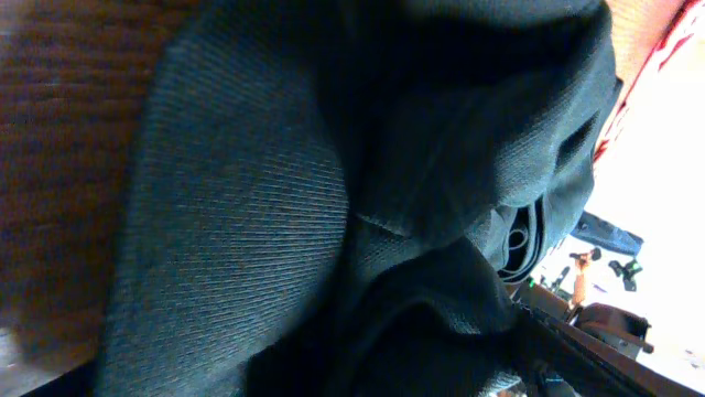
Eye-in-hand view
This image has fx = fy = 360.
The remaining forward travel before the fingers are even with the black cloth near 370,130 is 1.9 centimeters.
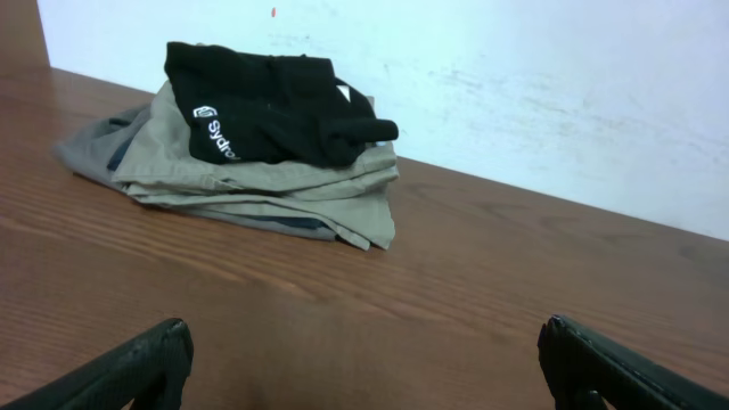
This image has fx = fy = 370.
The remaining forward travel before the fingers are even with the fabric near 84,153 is 28.3 centimeters.
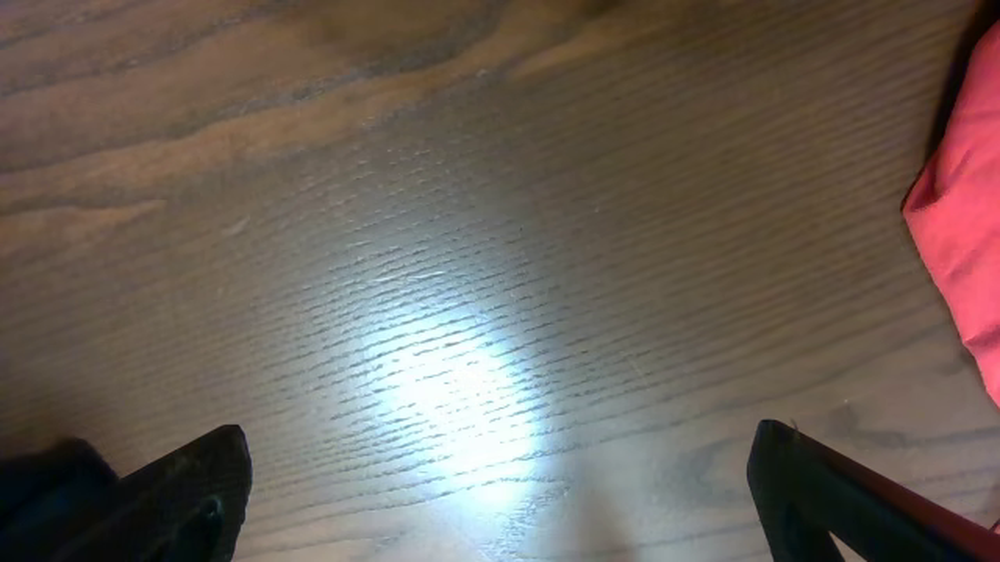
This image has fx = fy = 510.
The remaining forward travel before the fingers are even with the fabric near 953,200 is 11.8 centimeters.
